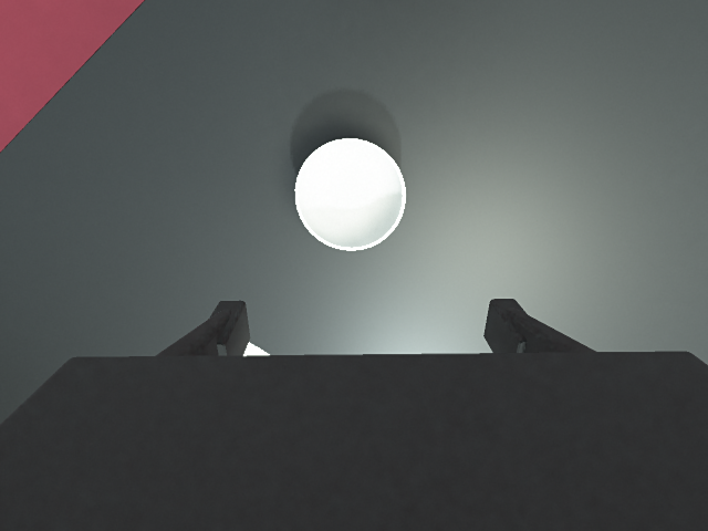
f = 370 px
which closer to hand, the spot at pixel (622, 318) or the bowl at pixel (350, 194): the bowl
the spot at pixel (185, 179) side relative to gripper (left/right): left
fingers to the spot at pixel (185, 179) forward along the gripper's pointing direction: 26cm
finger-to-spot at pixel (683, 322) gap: 41cm
